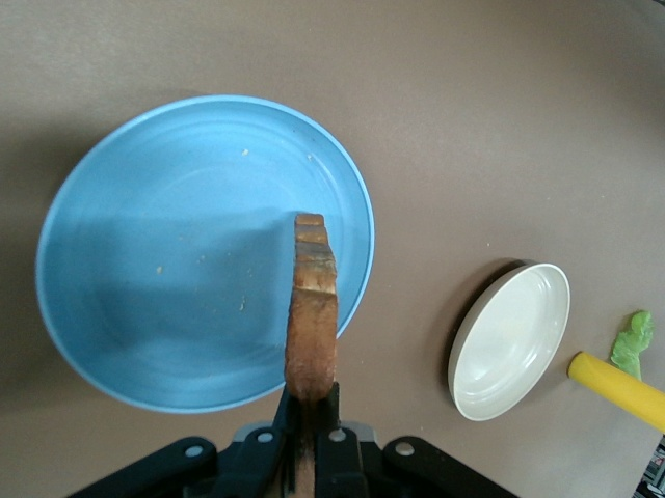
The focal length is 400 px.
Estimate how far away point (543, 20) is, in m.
0.353
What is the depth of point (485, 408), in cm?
49.3
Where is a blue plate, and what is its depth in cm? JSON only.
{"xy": [164, 253], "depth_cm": 23.7}
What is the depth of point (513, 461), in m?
0.640
